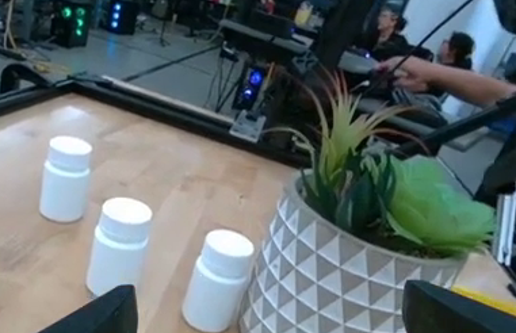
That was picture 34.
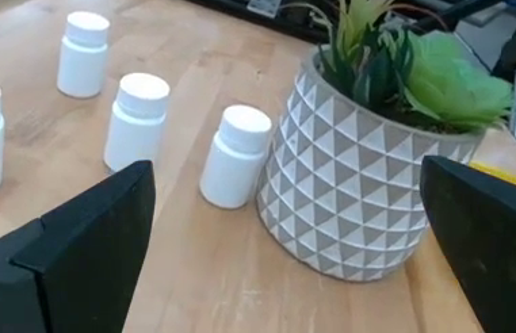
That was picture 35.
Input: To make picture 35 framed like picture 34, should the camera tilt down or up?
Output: up
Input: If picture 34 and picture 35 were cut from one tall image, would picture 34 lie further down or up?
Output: up
